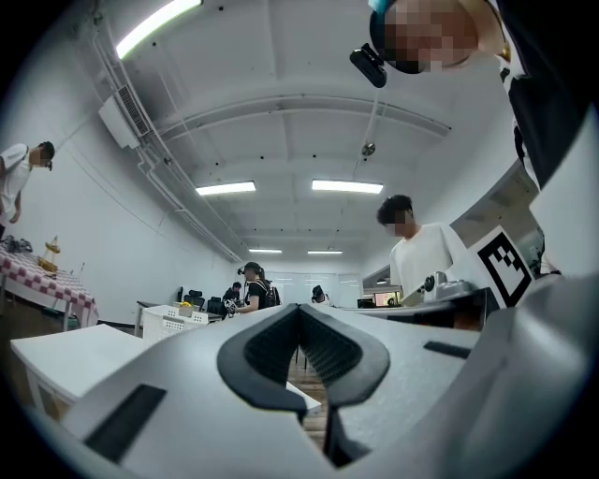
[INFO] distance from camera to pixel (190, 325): 0.39 meters
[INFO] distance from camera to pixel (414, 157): 2.23 meters
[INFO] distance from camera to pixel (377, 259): 4.44 meters
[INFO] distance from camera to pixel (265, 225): 4.93 meters
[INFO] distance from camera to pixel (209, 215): 3.92 meters
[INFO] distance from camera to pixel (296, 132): 2.07 meters
